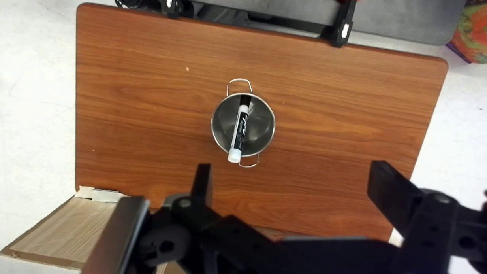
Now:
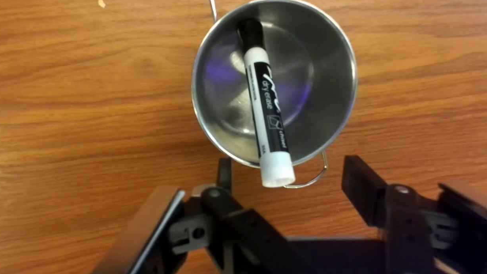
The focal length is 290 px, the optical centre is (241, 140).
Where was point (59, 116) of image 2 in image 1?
[155, 109]
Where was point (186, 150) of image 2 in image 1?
[205, 139]
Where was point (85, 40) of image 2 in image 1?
[176, 81]
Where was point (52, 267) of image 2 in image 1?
[129, 175]
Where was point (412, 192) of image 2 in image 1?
on the gripper
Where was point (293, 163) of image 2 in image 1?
[242, 155]
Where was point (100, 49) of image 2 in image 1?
[181, 86]
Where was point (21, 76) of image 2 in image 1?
[146, 89]
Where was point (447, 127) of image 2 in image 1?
[335, 164]
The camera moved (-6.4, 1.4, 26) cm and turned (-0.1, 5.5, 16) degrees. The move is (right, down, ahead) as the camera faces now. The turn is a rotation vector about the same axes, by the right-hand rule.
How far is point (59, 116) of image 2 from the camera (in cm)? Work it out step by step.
Same point in image 1: (155, 109)
Lens distortion: small
Without the rotation = (155, 109) rotated by (0.1, -5.5, -16) degrees = (119, 137)
Parallax in x = 119 - 59 = 60 px
Pixels from centre = 119 - 241 = -122 px
Depth = (focal length * move right - pixels from centre * move ahead) / parallax = (290 * (-6.4) - (-122) * 26) / 60 = (-1856 - (-3172)) / 60 = 1316 / 60 = 21.9 cm
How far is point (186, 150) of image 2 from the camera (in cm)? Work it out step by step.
Same point in image 1: (205, 139)
Lens distortion: small
Without the rotation = (205, 139) rotated by (0.1, -5.5, -16) degrees = (178, 153)
Parallax in x = 178 - 186 = -8 px, too small to triangulate
Depth by eye: about 23.9 cm
